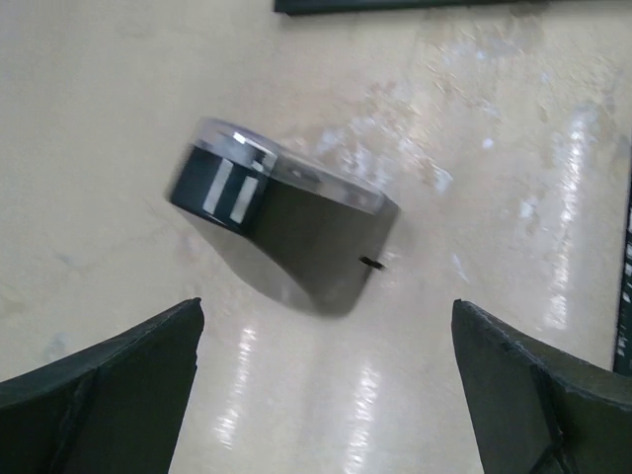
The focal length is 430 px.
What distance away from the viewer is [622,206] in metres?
0.303

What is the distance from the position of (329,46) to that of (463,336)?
12.46 inches

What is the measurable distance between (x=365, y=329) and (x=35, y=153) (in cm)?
35.8

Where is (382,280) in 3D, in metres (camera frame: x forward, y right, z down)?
(0.337, 0.054, 0.035)

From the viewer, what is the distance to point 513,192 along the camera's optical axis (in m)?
0.323

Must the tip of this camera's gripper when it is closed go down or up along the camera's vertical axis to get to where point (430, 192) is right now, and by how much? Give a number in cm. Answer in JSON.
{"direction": "up", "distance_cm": 6.2}

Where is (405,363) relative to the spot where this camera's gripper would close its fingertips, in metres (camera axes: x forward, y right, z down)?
(0.177, 0.066, 0.073)

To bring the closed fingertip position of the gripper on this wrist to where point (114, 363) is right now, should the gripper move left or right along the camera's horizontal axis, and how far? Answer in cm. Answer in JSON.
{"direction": "left", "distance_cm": 4.7}

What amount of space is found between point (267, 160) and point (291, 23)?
0.905 feet

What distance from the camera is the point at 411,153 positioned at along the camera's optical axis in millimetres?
346

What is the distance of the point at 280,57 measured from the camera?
1.258 feet

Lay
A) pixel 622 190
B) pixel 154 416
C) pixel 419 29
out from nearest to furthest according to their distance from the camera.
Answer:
pixel 154 416 < pixel 622 190 < pixel 419 29

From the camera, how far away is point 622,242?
0.300 meters

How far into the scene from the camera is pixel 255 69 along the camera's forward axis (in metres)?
0.388

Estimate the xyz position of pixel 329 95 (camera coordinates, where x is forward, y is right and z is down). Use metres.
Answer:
(0.369, 0.012, -0.123)

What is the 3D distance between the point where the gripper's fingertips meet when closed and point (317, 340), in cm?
20.3

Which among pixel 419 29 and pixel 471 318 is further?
pixel 419 29

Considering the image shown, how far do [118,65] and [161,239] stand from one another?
0.584 feet

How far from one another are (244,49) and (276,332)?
0.834ft

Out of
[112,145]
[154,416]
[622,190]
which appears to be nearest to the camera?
[154,416]

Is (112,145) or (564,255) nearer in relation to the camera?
(564,255)

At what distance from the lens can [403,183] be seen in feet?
1.128

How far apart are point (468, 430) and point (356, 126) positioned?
0.256m

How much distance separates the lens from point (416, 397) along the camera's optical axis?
1.049 feet

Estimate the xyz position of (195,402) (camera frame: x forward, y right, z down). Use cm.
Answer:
(35.9, -10.0, 13.8)

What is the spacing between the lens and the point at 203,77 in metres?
0.398
